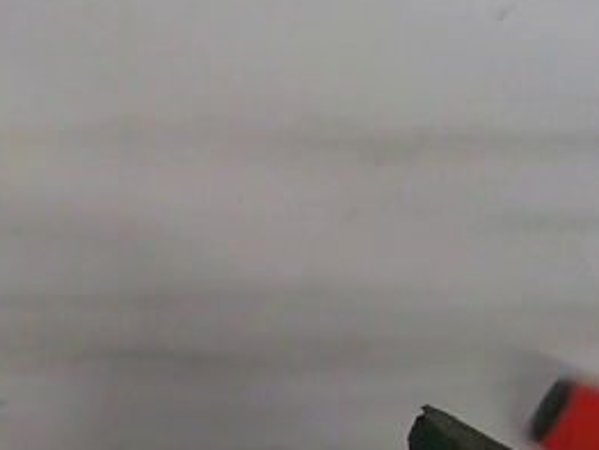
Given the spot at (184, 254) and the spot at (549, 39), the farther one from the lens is the spot at (549, 39).
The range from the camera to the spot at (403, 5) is 309 mm.
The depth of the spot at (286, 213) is 263 mm.
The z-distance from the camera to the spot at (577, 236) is 267 mm.
